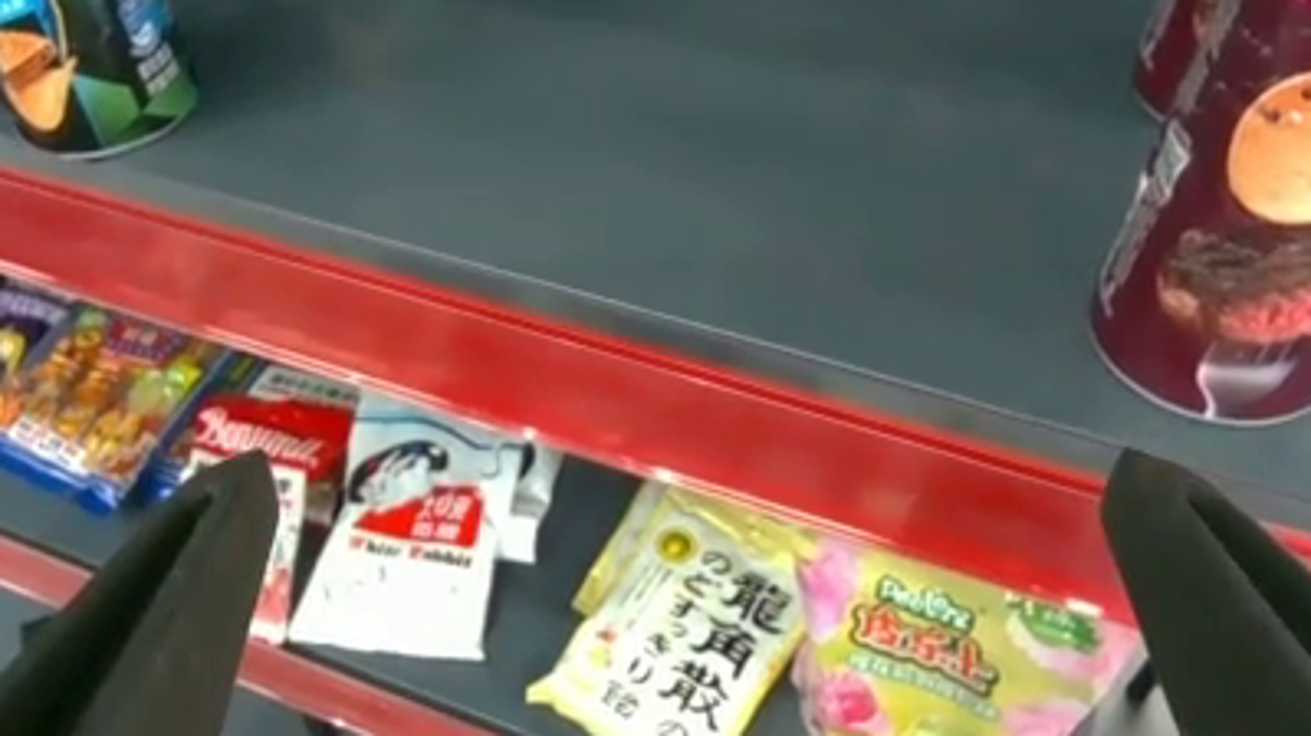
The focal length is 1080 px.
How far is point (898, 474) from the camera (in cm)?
28.9
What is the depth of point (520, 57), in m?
0.39
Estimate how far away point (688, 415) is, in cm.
30.5
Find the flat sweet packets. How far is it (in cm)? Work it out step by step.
Pixel: (701, 645)
Opposite edges: (608, 586), (776, 682)
Apparent size = √((776 - 608)² + (682 - 586)²) = 193 px
Physical size ≈ 12.4 cm
Distance = focal length · physical size / apparent size = 1080 · 12.4 / 193 = 69.4 cm
